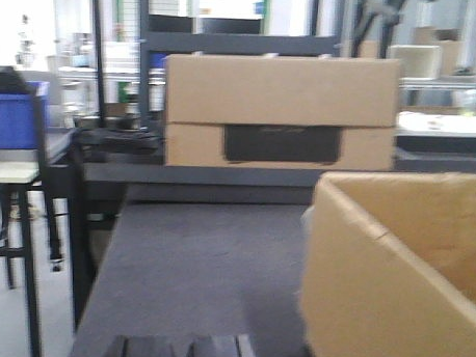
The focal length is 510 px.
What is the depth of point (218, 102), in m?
1.045
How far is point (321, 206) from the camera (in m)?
0.516
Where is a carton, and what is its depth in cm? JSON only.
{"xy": [294, 113], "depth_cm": 107.2}
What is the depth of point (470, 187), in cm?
54.4
